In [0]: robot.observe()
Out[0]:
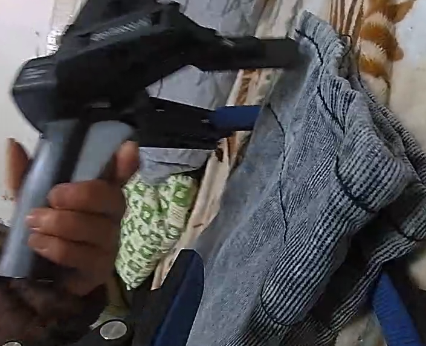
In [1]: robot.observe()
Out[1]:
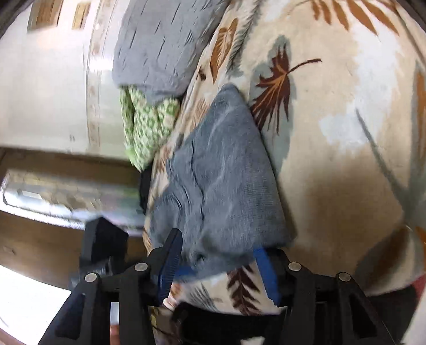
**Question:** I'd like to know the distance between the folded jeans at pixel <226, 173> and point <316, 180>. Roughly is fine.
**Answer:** roughly 8 cm

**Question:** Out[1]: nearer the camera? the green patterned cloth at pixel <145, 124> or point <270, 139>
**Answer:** It looks like point <270, 139> is nearer.

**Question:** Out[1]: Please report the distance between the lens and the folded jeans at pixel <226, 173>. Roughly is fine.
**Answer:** The depth is 15 cm.

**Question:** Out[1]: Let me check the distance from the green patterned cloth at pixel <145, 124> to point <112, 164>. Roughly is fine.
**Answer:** approx 75 cm

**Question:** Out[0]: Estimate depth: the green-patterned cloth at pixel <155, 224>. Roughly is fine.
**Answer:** The camera is 82 cm from the green-patterned cloth at pixel <155, 224>.

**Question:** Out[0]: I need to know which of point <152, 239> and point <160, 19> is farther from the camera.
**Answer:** Point <152, 239>, it's more distant.

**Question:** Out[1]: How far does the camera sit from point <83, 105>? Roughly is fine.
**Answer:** It's 90 cm away.

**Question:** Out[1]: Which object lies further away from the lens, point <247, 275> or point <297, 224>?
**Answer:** Point <247, 275>, I'd say.

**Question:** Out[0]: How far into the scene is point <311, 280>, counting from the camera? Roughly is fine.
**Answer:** That's 11 cm.

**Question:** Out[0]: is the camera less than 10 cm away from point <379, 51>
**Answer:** No.

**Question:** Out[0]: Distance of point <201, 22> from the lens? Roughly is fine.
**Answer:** Approximately 62 cm.

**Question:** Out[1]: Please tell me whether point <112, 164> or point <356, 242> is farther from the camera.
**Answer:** Farther: point <112, 164>

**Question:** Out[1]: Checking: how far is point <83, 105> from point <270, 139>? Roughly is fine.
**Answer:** Best guess: 127 cm.

